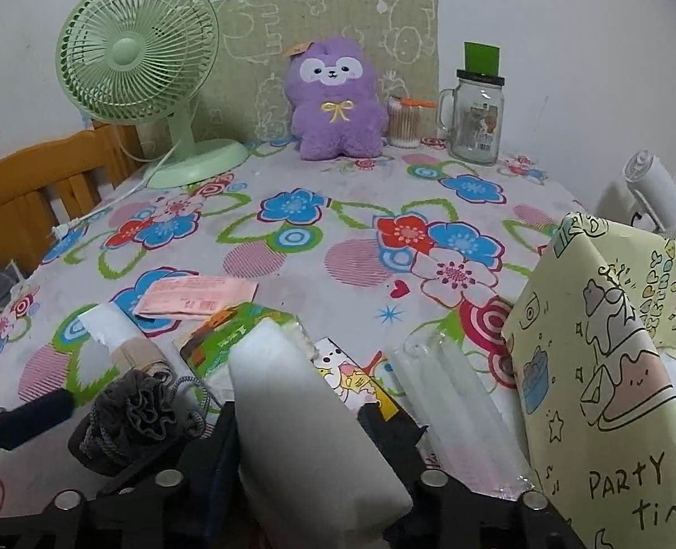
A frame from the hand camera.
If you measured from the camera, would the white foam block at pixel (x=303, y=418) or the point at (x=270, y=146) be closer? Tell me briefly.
The white foam block at pixel (x=303, y=418).
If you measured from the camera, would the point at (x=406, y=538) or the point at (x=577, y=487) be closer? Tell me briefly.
The point at (x=406, y=538).
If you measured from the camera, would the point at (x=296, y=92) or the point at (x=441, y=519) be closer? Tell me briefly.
The point at (x=441, y=519).
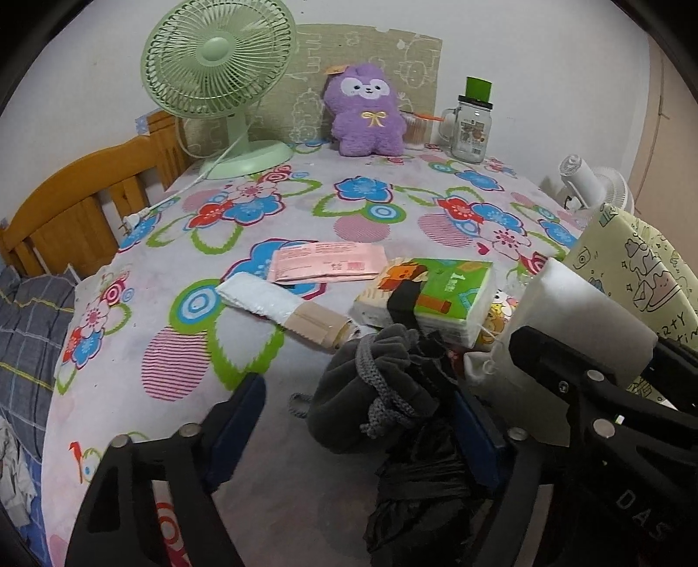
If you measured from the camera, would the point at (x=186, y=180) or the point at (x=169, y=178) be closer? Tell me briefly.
The point at (x=186, y=180).
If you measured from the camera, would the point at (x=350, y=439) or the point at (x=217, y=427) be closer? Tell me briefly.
The point at (x=217, y=427).
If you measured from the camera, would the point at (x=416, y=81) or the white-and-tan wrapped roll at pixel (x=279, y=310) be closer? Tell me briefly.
The white-and-tan wrapped roll at pixel (x=279, y=310).
